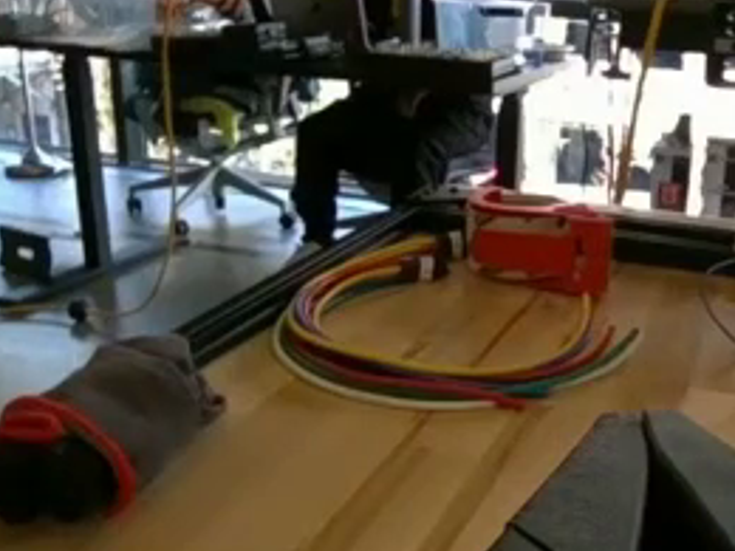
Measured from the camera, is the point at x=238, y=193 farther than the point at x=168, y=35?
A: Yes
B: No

A

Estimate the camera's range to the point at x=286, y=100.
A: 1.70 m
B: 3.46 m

B

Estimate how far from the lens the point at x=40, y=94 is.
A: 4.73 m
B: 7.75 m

A

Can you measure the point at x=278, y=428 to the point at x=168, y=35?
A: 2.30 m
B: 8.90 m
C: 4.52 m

A

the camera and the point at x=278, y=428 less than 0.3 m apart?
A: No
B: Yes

A

